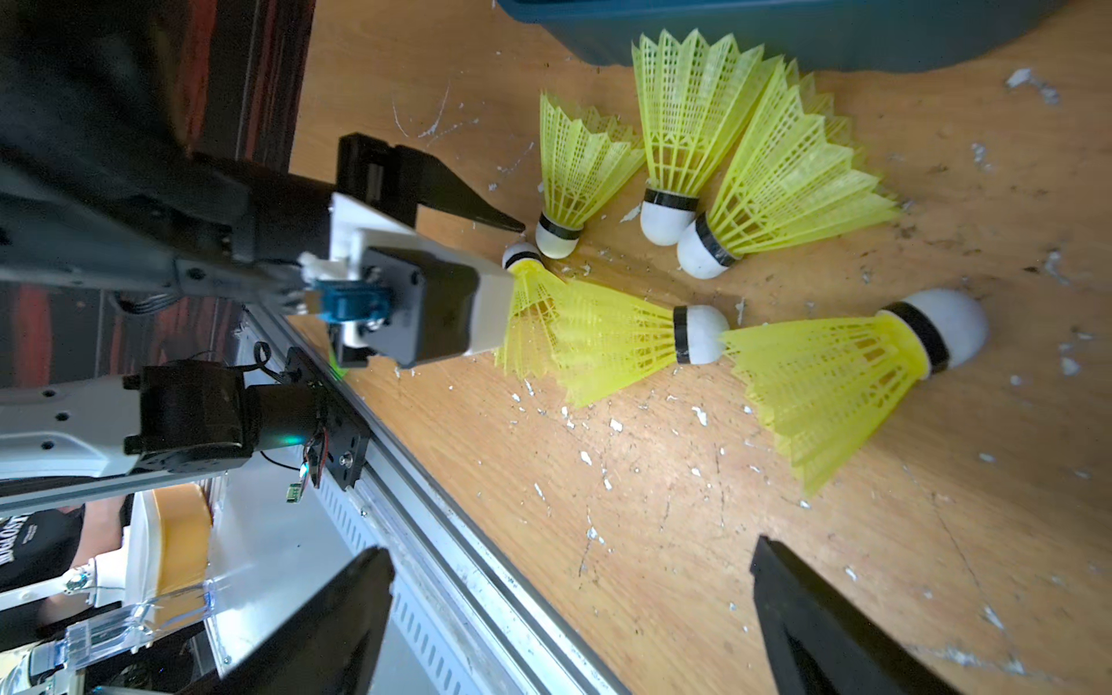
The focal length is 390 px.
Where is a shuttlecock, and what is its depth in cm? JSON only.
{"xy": [592, 155], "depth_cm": 18.9}
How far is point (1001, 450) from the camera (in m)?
0.134
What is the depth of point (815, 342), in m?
0.140
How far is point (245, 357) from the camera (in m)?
0.595
